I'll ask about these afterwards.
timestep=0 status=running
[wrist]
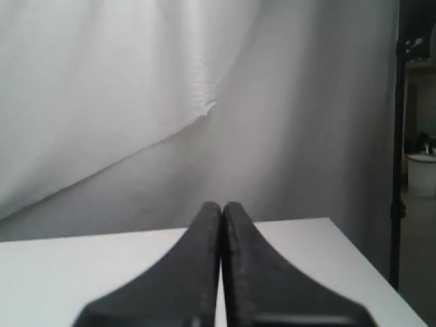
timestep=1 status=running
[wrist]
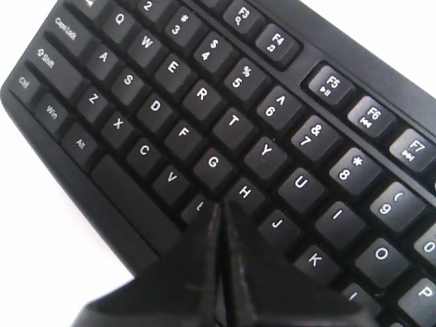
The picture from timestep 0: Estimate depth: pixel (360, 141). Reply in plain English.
Along the camera's viewing axis, pixel (360, 141) is 95.7 cm out.
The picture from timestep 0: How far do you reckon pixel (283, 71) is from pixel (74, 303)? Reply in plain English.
The actual distance between pixel (283, 71) and pixel (74, 303) is close to 69.8 cm.
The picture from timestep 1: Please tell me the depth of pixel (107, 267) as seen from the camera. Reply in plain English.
The depth at pixel (107, 267) is 18.2 cm.
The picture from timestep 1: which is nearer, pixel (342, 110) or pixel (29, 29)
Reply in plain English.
Between pixel (29, 29) and pixel (342, 110), the nearer to the camera turns out to be pixel (342, 110).
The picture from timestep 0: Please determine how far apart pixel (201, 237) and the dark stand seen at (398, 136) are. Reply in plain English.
The distance separating pixel (201, 237) and the dark stand seen at (398, 136) is roughly 100.2 cm.
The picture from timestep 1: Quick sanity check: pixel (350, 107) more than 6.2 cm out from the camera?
yes
